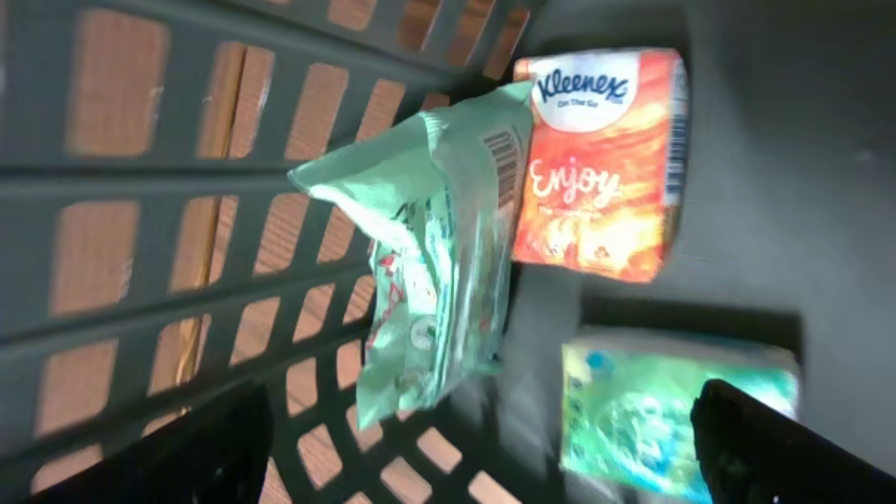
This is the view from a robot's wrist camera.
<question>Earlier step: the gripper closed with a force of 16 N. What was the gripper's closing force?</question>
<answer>The gripper closed with a force of 16 N.</answer>
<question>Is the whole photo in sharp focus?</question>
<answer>No, the middle is fairly sharp, but the left side and the lower packet are blurry.</answer>
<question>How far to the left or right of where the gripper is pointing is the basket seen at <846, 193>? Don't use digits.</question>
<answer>Right twelve centimetres.</answer>
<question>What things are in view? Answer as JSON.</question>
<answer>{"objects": ["dark grey basket with holes", "orange Kleenex packet", "pale green crinkled packet", "green and white packet", "black gripper fingers"]}</answer>
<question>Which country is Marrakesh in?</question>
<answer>Morocco</answer>
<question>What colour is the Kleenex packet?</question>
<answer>The Kleenex packet is mainly orange-red, with a white label area.</answer>
